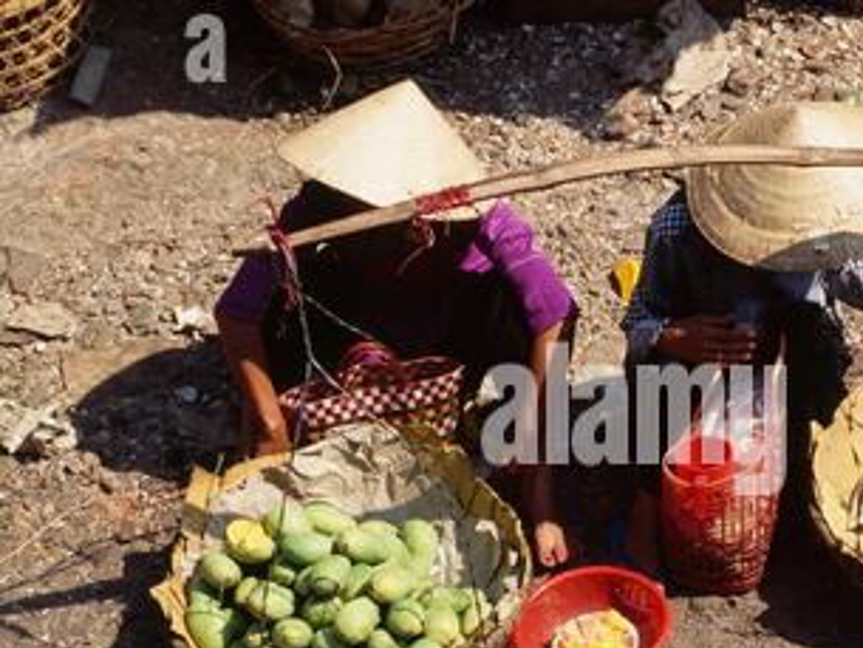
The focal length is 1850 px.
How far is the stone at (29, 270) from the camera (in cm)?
527.1
